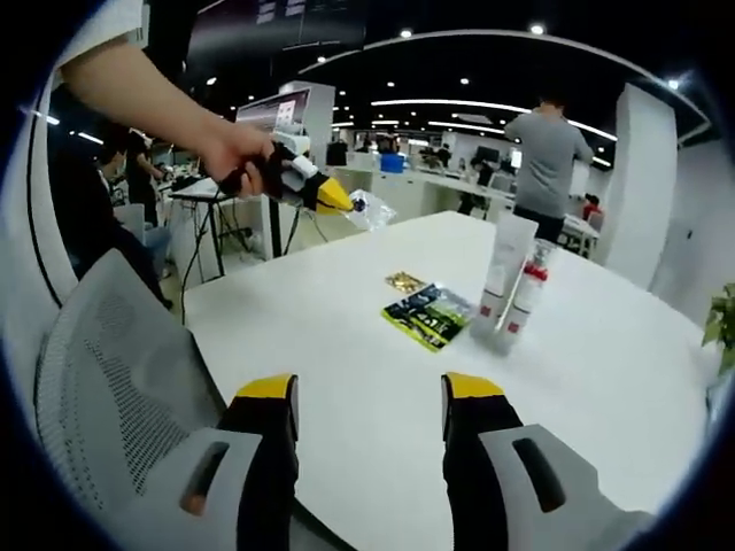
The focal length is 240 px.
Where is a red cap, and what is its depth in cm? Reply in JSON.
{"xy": [535, 272], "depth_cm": 26.8}
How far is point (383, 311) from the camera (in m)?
0.394
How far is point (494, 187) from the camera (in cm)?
314.6
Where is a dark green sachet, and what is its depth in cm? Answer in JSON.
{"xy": [427, 316], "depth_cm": 38.7}
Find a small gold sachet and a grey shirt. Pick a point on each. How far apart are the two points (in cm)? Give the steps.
Small gold sachet: at (404, 281), depth ≈ 48.9 cm
Grey shirt: at (549, 144), depth ≈ 96.1 cm
Difference in the image plane ≈ 121.2 cm
Depth difference = 96.1 - 48.9 = 47.2 cm
Distance = √(difference in the image plane² + depth difference²) = √(121.2² + 47.2²) = 130.1 cm
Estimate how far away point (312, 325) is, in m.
0.352
